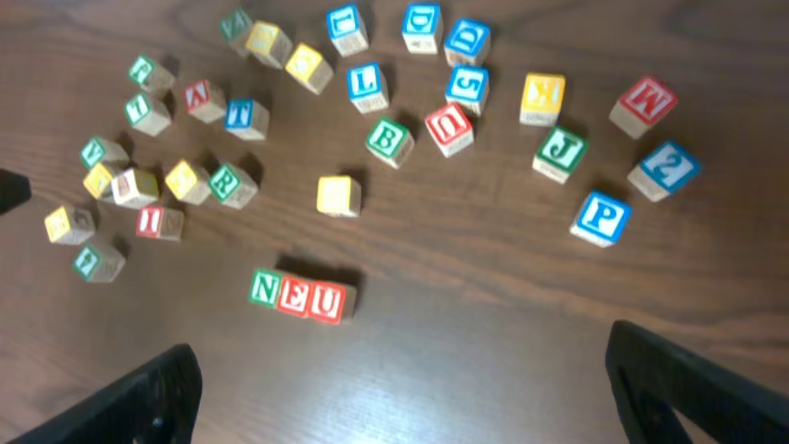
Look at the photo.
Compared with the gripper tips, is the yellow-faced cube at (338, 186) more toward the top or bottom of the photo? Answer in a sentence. The yellow-faced cube at (338, 186) is closer to the top edge than the gripper tips.
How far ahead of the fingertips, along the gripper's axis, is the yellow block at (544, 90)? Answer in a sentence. For the fingertips to be even with the yellow block at (544, 90), the arm must advance 0.26 metres.
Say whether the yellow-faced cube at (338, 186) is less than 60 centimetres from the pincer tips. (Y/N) Y
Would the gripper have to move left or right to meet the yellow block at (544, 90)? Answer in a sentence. Relative to the end effector, the yellow block at (544, 90) falls on the right.
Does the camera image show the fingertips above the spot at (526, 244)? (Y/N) N.
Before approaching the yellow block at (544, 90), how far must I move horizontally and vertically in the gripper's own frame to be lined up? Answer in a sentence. Aligning the claw with the yellow block at (544, 90) in gripper coordinates takes 0.12 metres to the right and 0.03 metres up.
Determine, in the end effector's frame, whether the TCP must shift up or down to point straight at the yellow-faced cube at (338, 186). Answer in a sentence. In gripper coordinates, the vertical direction toward the yellow-faced cube at (338, 186) is down.
